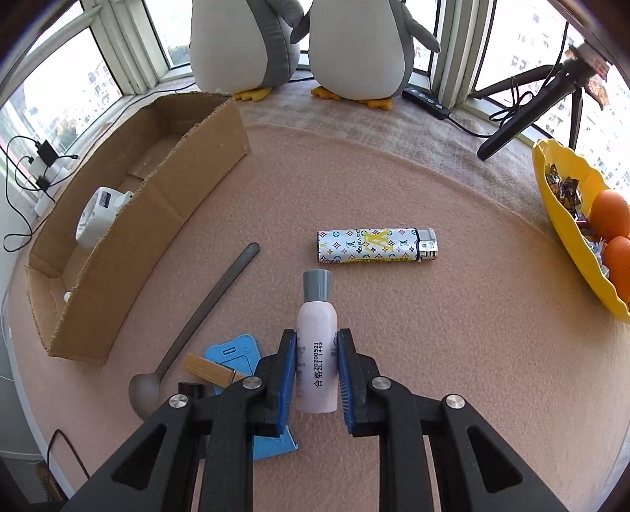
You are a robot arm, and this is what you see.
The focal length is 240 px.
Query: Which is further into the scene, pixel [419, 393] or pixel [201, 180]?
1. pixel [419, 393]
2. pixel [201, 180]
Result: 2
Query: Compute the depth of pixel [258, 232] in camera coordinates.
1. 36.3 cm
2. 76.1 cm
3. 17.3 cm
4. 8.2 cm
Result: 3
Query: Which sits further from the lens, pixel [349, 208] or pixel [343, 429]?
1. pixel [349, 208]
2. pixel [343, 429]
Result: 1
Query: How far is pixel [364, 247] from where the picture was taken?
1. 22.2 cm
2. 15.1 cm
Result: 2
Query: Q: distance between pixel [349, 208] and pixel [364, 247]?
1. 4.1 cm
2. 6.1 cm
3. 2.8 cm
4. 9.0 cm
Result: 1
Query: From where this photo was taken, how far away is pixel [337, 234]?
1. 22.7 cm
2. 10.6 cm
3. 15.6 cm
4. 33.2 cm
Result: 3
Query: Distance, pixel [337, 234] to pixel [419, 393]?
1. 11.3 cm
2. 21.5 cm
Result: 1
